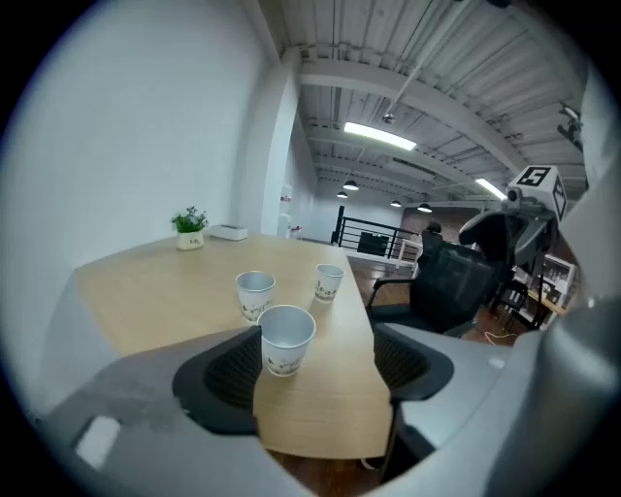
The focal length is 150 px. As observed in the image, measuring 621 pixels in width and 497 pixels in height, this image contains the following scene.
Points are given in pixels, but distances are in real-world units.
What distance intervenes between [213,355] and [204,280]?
0.369m

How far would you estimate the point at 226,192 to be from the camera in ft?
3.482

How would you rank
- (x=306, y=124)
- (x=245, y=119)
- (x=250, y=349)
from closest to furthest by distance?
(x=250, y=349), (x=245, y=119), (x=306, y=124)

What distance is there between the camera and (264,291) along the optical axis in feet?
0.812

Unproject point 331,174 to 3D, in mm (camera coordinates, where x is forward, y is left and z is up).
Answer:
(5017, -688, 2780)

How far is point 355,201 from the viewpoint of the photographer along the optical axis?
5257 mm

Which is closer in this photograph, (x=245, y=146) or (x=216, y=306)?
(x=216, y=306)

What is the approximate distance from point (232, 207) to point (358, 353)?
1.376 m

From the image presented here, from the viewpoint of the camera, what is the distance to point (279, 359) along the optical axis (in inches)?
5.92

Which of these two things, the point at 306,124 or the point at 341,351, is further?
the point at 306,124

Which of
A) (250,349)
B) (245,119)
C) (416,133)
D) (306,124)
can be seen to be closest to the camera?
(250,349)

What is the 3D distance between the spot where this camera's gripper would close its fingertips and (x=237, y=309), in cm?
24.4

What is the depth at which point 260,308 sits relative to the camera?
0.257 metres

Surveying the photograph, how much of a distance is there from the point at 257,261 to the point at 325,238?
16.591 feet

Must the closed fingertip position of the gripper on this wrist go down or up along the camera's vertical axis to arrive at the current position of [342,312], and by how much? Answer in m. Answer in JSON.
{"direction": "down", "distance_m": 0.097}

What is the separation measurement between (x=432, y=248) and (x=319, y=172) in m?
4.434

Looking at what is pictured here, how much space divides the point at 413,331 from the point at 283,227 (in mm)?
2023

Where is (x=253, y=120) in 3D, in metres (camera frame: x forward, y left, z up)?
(1.051, 0.550, 1.205)

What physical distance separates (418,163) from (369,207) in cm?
255.0

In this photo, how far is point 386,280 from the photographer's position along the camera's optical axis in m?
0.910

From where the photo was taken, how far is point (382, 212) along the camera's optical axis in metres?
5.259

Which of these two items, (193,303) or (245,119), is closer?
(193,303)

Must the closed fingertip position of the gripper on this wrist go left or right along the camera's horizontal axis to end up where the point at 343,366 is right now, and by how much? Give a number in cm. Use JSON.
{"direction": "right", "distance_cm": 4.3}

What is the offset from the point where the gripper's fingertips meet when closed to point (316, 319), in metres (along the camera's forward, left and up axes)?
(0.185, -0.001, -0.097)

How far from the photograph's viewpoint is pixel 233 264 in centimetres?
45.3

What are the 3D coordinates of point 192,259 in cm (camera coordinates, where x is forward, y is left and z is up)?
(41.6, 40.8, -3.4)

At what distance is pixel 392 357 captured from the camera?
0.080m
